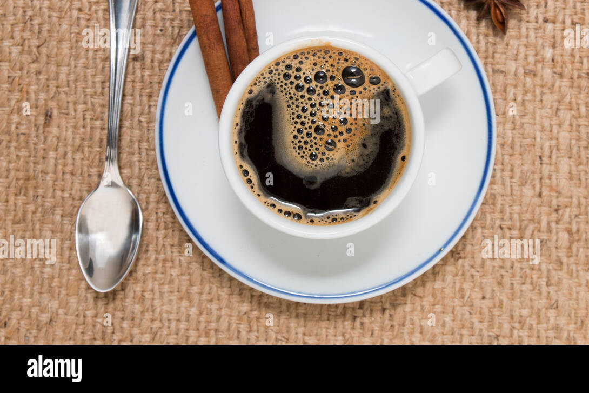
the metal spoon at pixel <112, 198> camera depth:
0.357 m.
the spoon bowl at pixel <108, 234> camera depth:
0.356 m.
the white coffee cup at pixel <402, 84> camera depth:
0.309 m.
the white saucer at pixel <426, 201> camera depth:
0.341 m.
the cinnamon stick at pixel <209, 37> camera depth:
0.331 m.
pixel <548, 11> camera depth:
0.366 m.
